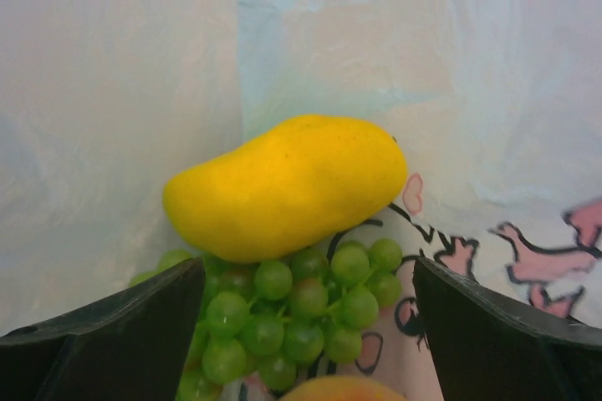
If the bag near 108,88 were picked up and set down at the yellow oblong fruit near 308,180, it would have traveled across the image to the right.
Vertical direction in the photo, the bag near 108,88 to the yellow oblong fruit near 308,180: down.
